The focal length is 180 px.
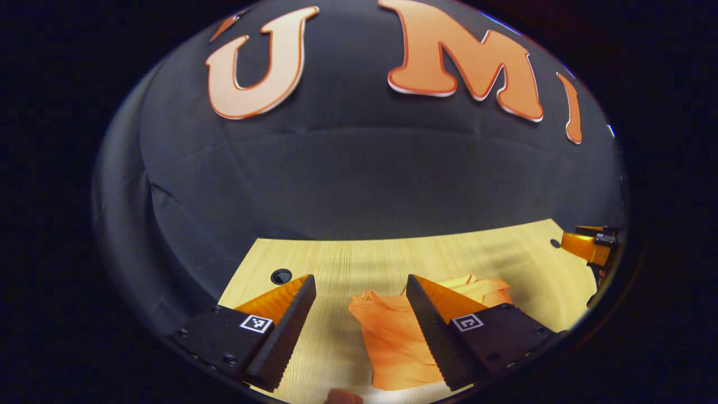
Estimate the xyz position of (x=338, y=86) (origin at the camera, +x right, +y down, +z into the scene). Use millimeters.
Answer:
(-36, -238, 249)

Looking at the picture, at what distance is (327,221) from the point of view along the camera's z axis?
459 millimetres

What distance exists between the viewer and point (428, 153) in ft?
1.057

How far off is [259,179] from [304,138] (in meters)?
0.159

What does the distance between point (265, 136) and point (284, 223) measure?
26.5 centimetres

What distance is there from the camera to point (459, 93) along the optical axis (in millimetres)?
240

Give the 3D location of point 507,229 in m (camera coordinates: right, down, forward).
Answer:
(0.552, 0.101, 0.492)

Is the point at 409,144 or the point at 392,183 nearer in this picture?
the point at 409,144

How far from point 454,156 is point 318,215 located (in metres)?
0.357

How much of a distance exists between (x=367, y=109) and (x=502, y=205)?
1.497 feet

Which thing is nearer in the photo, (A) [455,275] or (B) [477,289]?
(B) [477,289]

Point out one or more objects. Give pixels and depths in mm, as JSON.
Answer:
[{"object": "shirt", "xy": [392, 337], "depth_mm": 249}, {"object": "table", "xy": [348, 264], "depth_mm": 461}]

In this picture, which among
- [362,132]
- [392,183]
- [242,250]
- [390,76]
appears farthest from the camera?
[242,250]

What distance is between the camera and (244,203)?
1.355ft

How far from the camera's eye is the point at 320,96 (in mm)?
262

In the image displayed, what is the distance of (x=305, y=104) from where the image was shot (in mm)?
273

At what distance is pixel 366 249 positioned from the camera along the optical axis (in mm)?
510

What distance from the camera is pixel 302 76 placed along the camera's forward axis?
0.765 ft
